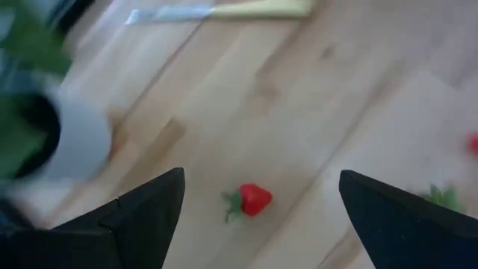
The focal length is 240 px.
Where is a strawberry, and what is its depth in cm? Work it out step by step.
Pixel: (251, 198)
Opposite edges: (230, 204), (272, 195)
Size in the image = sqrt((272 - 230)^2 + (204 - 195)^2) = 43 px
Real size ≈ 4.3 cm
Distance from the camera = focal length * real size / size in the image = 240 * 4.3 / 43 = 24.0 cm
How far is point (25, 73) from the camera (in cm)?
13.8
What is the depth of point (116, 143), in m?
0.279
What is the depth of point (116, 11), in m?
0.301
